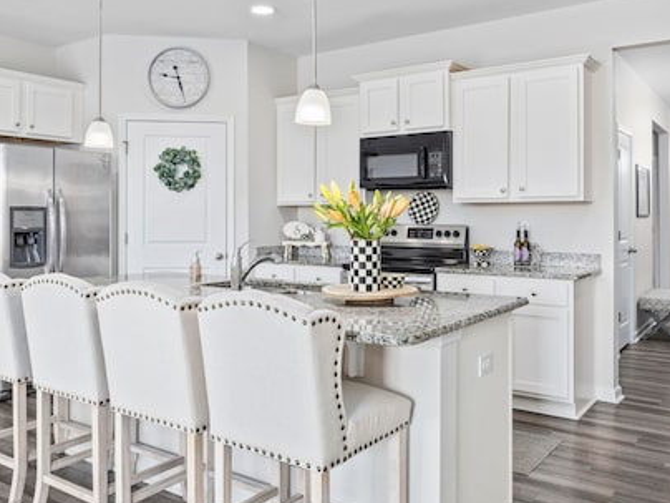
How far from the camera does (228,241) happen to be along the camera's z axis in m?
5.25

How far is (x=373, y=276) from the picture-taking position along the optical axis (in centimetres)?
251

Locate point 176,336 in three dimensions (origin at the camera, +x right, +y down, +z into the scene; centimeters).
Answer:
(-52, 28, 209)

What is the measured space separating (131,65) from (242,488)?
3.74 m

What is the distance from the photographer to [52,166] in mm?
4489

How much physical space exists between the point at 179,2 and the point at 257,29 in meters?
0.78

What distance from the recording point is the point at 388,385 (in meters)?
2.26

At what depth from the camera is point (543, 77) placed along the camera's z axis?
13.8 ft

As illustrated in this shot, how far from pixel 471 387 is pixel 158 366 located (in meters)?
1.12

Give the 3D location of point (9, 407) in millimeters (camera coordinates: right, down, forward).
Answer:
(-2162, 1032, 4205)

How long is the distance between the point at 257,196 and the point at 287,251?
1.75 ft

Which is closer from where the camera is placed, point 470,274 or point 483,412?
point 483,412

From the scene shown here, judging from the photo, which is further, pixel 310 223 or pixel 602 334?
pixel 310 223

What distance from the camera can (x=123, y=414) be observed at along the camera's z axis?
2.34 meters

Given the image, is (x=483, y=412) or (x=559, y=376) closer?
(x=483, y=412)

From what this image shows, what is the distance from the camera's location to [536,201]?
4320mm

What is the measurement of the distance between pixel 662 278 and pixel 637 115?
9.31 feet

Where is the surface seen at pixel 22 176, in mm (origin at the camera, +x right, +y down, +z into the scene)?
(-2152, -514, 4305)

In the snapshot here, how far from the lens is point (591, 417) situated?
13.2 ft

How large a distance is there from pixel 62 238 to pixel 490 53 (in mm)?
3407

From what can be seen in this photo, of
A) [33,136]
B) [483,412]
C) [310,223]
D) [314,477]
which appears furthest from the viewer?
[310,223]

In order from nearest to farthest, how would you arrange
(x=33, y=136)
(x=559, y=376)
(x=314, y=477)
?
1. (x=314, y=477)
2. (x=559, y=376)
3. (x=33, y=136)

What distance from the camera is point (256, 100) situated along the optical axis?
5.30 meters
